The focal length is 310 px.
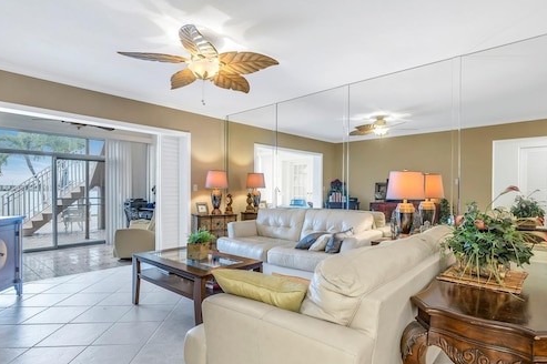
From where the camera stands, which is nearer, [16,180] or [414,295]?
[414,295]

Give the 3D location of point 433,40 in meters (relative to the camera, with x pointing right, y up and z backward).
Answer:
(1.51, 1.32, -2.96)

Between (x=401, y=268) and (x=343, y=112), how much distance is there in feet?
11.9

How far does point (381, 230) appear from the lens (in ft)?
13.2

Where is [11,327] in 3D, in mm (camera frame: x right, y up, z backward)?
(-2228, -1253, -2727)

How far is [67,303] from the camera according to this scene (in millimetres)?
3291

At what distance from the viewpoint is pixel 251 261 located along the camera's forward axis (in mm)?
3070

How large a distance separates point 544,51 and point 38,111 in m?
5.61

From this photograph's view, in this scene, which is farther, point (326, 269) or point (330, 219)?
point (330, 219)

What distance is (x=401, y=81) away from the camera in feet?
12.8

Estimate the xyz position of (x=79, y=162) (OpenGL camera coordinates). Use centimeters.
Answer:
(-419, 40, -708)

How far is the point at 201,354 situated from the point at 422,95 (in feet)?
13.2

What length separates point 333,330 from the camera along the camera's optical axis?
108cm

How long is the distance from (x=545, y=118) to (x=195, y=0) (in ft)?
13.2

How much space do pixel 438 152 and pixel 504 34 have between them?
1.53 metres

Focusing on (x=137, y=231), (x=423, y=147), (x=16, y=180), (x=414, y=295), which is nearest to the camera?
(x=414, y=295)

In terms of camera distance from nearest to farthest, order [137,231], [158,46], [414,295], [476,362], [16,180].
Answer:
[476,362] < [414,295] < [158,46] < [137,231] < [16,180]

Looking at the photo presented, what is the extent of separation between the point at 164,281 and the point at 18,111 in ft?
9.31

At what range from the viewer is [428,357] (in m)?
1.75

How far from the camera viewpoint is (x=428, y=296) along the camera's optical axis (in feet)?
4.26

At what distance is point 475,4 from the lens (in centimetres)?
238

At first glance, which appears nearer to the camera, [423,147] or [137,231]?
[423,147]

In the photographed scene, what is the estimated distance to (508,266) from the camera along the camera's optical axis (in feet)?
4.79
